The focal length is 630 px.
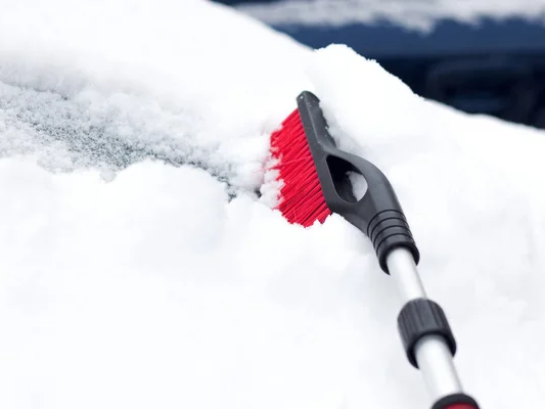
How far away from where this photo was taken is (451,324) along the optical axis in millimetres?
722

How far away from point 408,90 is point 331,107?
0.11 metres

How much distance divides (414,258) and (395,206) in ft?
0.22

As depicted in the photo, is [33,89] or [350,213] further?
[33,89]

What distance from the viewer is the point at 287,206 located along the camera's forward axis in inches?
34.6

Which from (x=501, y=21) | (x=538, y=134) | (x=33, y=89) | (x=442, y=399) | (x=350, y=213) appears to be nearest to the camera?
(x=442, y=399)

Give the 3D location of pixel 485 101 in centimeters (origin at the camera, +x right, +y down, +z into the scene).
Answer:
(63, -30, 186)

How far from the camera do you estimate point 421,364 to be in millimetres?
623

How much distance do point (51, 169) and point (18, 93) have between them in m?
0.18

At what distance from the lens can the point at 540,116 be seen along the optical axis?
1926mm

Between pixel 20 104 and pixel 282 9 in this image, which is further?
pixel 282 9

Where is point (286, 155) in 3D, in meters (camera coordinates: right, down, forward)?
(0.02, -0.07, 0.94)

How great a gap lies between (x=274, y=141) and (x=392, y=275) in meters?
0.35

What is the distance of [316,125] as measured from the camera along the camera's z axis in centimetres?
92

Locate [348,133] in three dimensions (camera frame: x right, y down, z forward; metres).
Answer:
(0.11, -0.10, 0.88)

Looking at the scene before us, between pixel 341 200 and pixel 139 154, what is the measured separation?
0.30 meters

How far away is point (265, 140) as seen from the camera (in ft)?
3.21

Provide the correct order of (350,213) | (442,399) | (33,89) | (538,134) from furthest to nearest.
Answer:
(538,134) → (33,89) → (350,213) → (442,399)

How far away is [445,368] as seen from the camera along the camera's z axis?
606 mm

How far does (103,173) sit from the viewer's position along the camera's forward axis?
84 centimetres

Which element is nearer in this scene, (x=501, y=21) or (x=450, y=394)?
(x=450, y=394)

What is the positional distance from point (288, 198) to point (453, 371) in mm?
359

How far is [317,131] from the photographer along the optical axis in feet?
2.98
